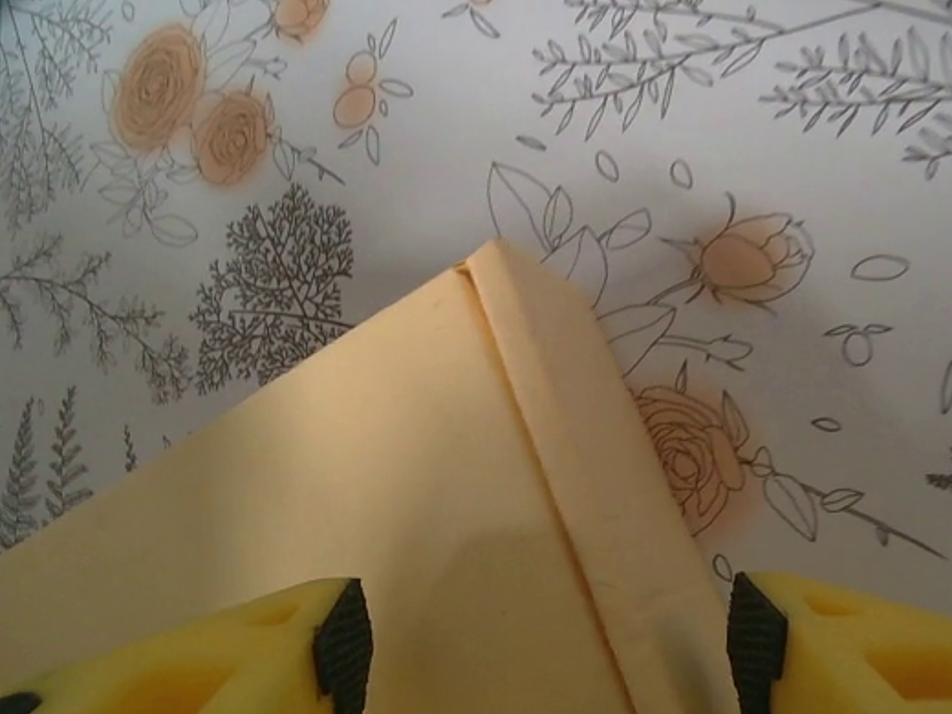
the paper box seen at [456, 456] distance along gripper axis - 1.3 centimetres
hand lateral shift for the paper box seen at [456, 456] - left: 1.3 centimetres
